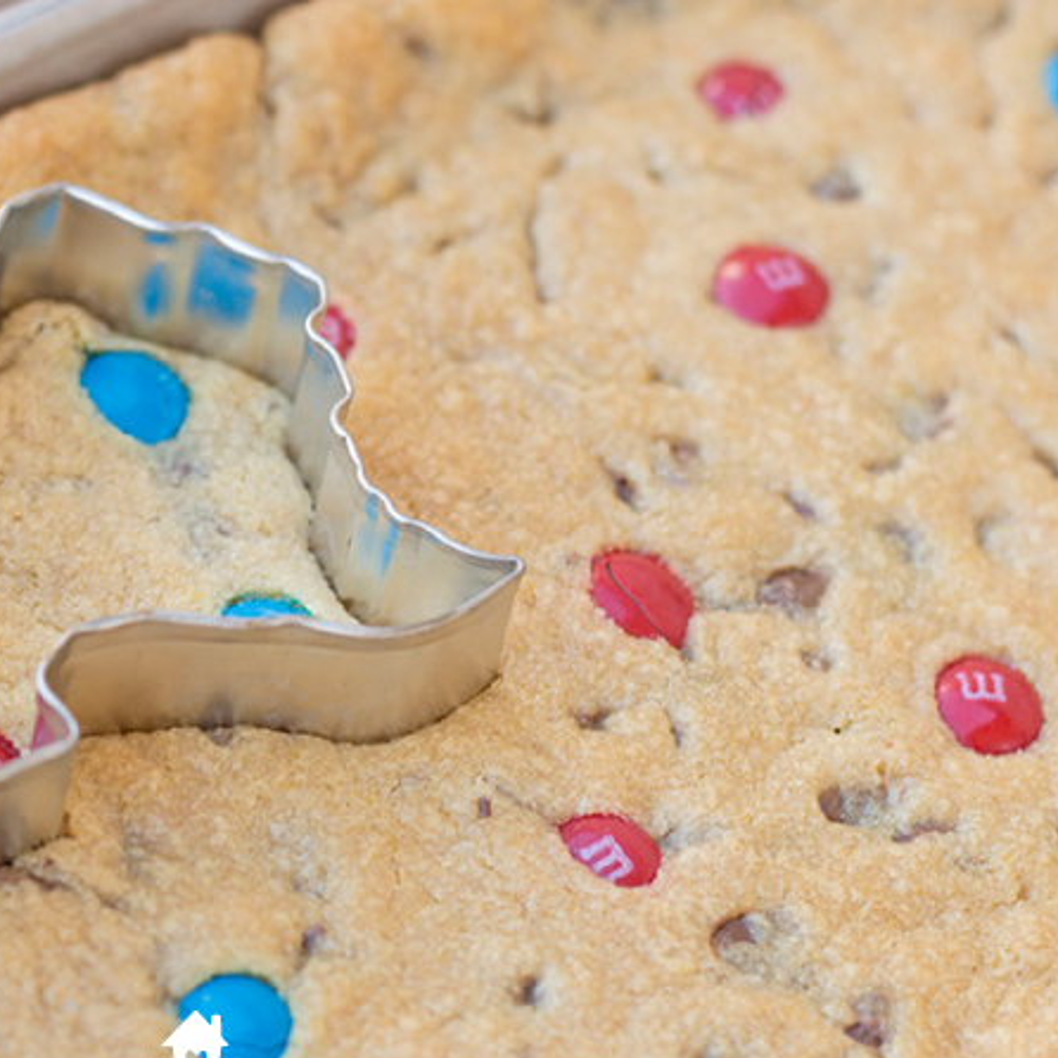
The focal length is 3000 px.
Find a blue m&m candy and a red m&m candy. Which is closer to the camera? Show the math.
Blue m&m candy: at (243, 1025), depth ≈ 31.1 cm
Red m&m candy: at (988, 705), depth ≈ 34.9 cm
Comparison: 31.1 < 34.9
Closer: blue m&m candy
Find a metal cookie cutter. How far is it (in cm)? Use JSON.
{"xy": [91, 663], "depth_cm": 32.3}
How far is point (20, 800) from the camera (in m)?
0.31
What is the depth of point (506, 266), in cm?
38.6
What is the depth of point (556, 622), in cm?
34.9
